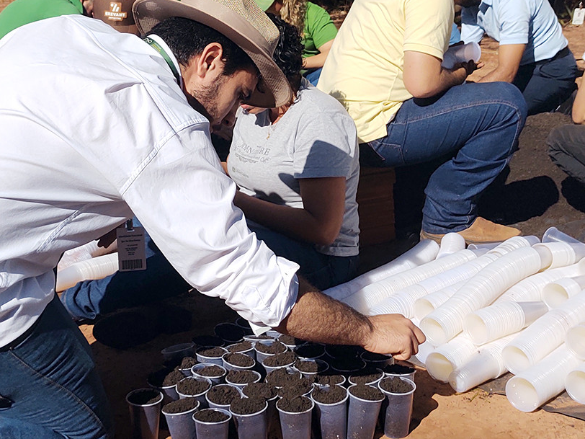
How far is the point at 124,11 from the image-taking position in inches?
173

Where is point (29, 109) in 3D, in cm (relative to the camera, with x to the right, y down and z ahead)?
(-63, -26, 199)

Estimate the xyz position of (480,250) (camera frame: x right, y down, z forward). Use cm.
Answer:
(85, 14, 399)

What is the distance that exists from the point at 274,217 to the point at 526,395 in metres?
1.11

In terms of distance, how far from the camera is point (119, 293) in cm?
353

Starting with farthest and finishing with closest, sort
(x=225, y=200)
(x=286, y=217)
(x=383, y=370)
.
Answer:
(x=286, y=217)
(x=383, y=370)
(x=225, y=200)

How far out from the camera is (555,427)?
2832 millimetres

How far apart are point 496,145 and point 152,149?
2.51 meters

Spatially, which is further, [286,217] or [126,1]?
[126,1]

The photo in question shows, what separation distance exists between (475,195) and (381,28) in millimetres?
963

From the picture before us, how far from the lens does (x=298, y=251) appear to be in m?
3.40

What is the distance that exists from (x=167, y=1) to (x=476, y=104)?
2208 millimetres

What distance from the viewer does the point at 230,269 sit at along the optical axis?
208 centimetres

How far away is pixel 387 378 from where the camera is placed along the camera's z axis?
273 cm

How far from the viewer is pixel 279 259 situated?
2.22 metres

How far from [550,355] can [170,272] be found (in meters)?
1.53

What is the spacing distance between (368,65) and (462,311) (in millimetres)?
1369

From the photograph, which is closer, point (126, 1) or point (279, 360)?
point (279, 360)

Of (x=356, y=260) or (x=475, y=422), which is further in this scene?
(x=356, y=260)

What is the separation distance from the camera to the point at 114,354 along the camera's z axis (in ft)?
11.2

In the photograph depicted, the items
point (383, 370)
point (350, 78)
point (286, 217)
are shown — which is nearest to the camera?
point (383, 370)

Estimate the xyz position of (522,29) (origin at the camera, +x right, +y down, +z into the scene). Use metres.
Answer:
(1.29, -1.07, 4.85)

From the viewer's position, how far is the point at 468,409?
296 centimetres
